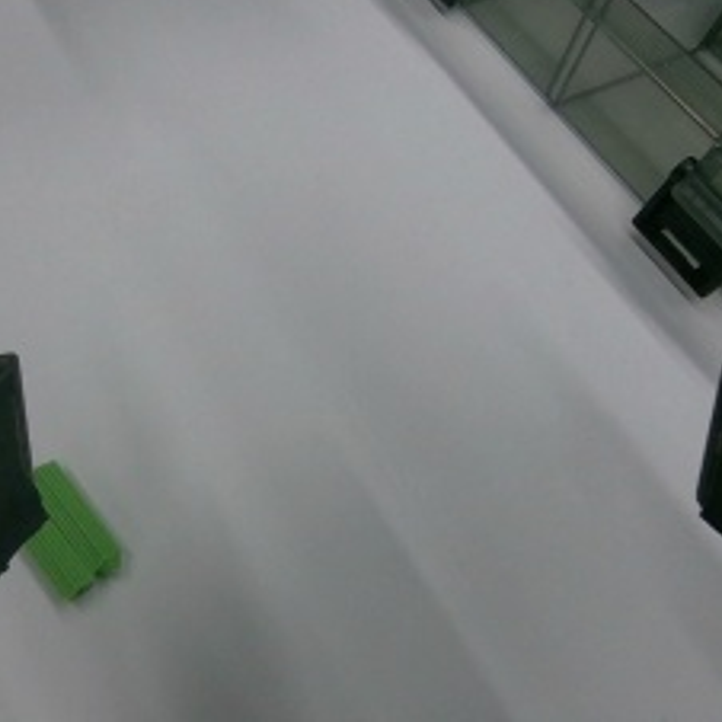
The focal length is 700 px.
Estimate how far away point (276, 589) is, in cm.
13.8
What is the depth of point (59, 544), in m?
0.136
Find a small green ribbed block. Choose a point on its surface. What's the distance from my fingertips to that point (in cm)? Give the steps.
Where the fingertips would meet: pixel (360, 378), depth ≈ 11.2 cm
Small green ribbed block: pixel (75, 544), depth ≈ 13.5 cm
Ahead = object depth − fingertip depth = 13.5 − 11.2 = 2.3 cm
Right of the fingertips ≈ -5.4 cm
Down from the fingertips ≈ 3.4 cm
Distance = √(ahead² + right² + down²) = √(2.3² + (-5.4)² + 3.4²) = 6.8 cm
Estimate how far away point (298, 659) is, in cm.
13.2
